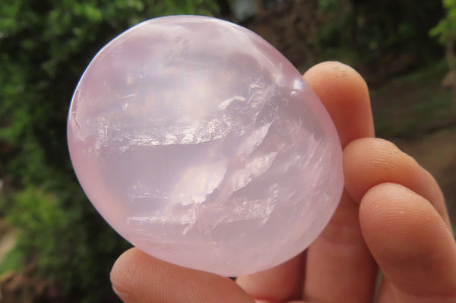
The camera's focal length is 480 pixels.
Question: Could you tell me whether the polished pink stone near (204, 146) would fit into a gap 4.3 centimeters wide?
Answer: no

